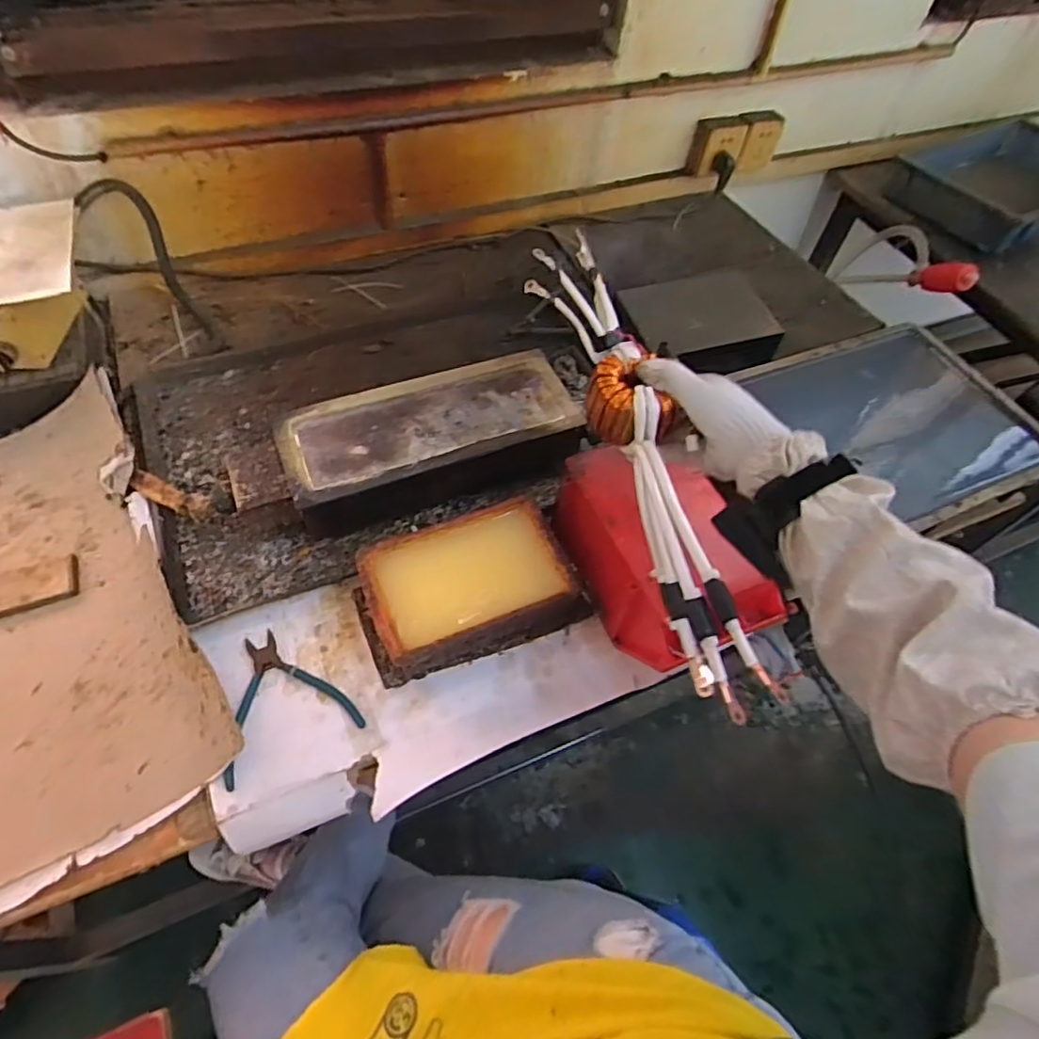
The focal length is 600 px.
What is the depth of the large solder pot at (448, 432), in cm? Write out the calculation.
Edge pixels: (288, 485), (571, 396)
Physical span ≈ 36.0 cm
Span in pixels = √((571 − 288)² + (485 − 396)²) = 297 px
Depth = focal length × physical span / span in pixels = 600 × 36.0 / 297 = 72.7 cm
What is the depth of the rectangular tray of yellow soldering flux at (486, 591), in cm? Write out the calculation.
Edge pixels: (361, 624), (564, 556)
Physical span ≈ 22.8 cm
Span in pixels = √((564 − 361)² + (624 − 556)²) = 214 px
Depth = focal length × physical span / span in pixels = 600 × 22.8 / 214 = 63.9 cm
